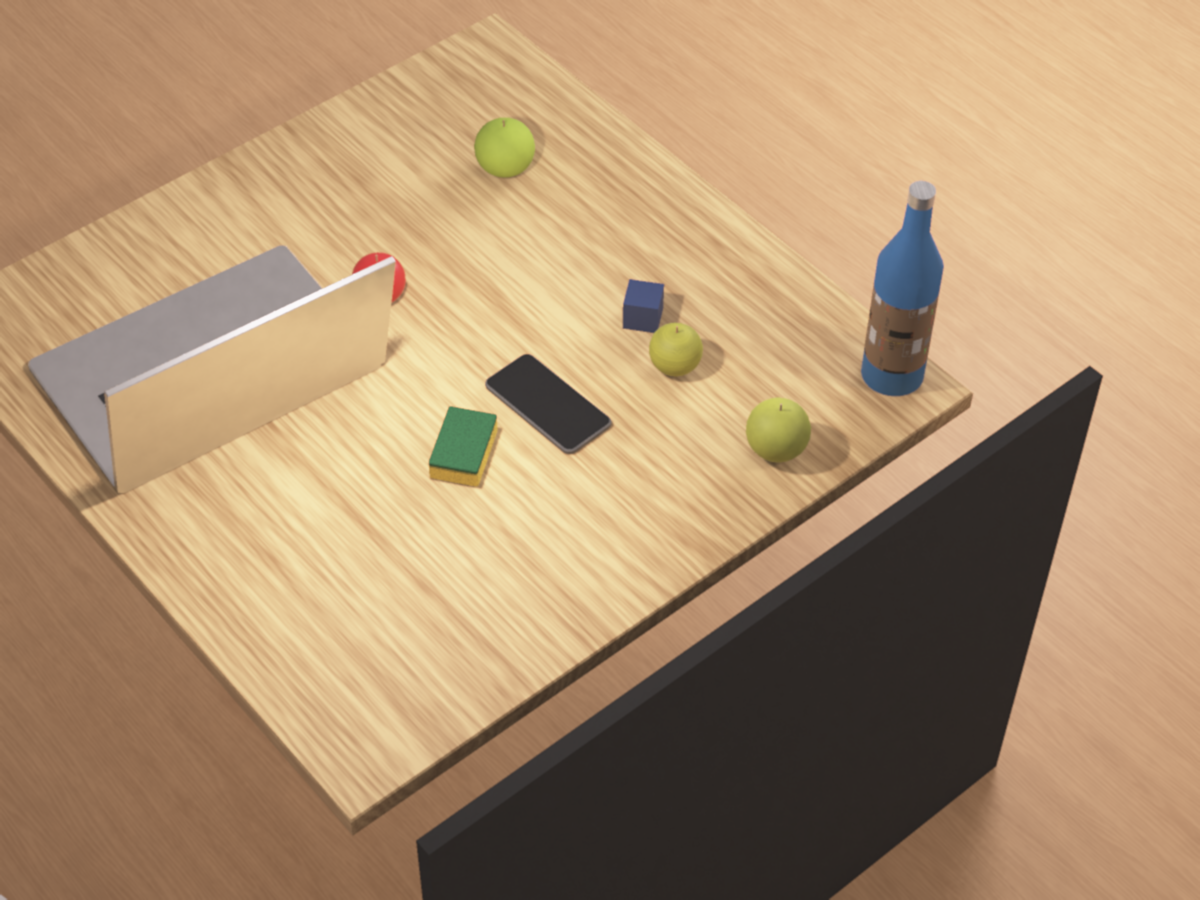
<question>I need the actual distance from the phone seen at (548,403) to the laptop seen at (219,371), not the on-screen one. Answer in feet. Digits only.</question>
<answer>1.3</answer>
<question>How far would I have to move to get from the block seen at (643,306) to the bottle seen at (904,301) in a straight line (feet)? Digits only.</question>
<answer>1.1</answer>
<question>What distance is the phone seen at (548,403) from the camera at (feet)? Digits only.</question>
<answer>8.6</answer>
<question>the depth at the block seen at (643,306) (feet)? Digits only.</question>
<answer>8.8</answer>
